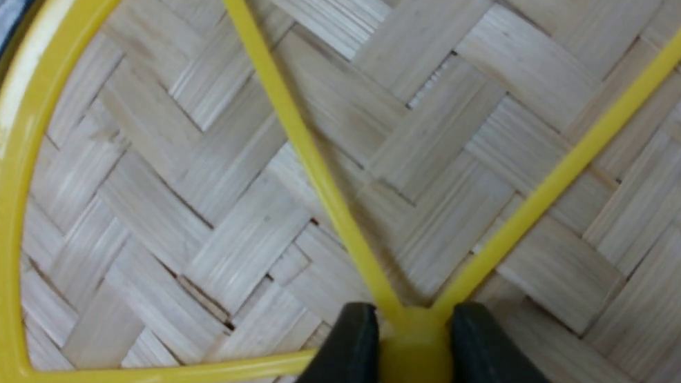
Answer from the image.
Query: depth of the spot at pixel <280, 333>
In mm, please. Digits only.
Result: 129
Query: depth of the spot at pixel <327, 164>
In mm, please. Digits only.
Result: 126
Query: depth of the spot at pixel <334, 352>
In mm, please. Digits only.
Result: 95
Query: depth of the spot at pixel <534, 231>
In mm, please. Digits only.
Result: 119
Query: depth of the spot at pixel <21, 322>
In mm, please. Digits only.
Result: 149
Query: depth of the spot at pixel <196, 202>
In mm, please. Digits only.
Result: 134
